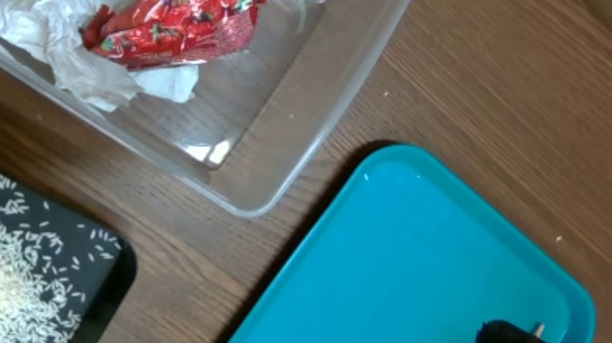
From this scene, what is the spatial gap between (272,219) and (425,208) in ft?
0.442

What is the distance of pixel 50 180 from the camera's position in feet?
1.095

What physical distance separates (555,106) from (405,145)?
16.4cm

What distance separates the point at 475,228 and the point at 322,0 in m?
0.239

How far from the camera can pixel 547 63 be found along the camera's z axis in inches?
18.80

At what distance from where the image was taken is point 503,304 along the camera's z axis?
0.493 metres

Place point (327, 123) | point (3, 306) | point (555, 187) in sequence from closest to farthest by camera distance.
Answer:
point (327, 123), point (3, 306), point (555, 187)

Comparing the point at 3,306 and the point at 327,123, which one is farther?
the point at 3,306

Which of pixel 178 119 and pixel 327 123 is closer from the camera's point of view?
pixel 327 123

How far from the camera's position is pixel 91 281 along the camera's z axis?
0.350m

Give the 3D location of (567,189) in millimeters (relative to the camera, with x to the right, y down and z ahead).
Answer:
(239, 16, 506)

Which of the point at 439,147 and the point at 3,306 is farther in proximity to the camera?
the point at 439,147

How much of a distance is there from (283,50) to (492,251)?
0.262 m

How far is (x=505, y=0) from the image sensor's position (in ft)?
1.483

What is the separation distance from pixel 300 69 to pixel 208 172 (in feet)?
0.348

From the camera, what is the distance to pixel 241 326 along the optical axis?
392 mm

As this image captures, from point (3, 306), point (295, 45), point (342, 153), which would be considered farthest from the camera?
point (342, 153)

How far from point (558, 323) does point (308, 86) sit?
13.35 inches

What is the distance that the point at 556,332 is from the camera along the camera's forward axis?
52.0 cm

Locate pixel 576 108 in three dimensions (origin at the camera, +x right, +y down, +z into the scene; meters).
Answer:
(0.244, -0.058, 0.497)

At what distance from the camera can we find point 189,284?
38.2 centimetres

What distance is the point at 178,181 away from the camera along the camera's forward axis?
1.209ft

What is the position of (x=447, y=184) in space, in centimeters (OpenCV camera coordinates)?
(11.5, 1.1, 44.2)
